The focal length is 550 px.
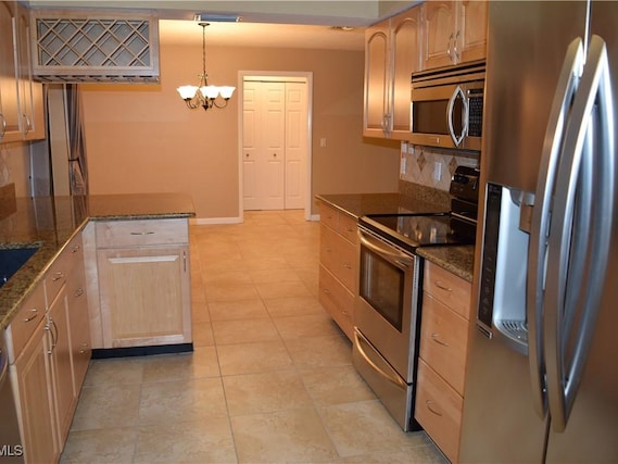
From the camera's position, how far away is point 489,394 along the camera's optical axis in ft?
5.46

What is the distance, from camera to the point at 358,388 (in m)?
3.04

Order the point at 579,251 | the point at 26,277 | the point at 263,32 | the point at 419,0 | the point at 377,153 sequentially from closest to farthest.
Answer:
the point at 579,251
the point at 26,277
the point at 419,0
the point at 263,32
the point at 377,153

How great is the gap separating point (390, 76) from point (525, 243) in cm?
212

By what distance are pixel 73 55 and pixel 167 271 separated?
1.38 m

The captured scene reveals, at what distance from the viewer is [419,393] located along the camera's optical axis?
2470 millimetres

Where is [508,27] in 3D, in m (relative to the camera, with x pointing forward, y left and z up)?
(1.44, -0.51, 0.53)

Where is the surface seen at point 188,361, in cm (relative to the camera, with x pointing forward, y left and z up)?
(336, 74, -79)

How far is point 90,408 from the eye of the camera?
2784 millimetres

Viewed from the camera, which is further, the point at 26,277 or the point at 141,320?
the point at 141,320

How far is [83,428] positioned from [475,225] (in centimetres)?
214

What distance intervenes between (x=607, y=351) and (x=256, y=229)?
6307mm

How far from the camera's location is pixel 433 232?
2699mm

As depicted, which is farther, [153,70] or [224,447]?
[153,70]

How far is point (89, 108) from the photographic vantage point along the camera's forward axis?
6.90 meters

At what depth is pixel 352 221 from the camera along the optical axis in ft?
10.9

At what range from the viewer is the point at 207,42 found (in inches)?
274

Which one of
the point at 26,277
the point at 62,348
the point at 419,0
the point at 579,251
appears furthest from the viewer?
the point at 419,0

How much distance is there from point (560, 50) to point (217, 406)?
2.29 m

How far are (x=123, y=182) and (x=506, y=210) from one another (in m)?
6.43

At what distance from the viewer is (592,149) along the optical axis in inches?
45.1

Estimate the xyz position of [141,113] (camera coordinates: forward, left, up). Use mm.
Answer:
(7089, 2157, 1527)
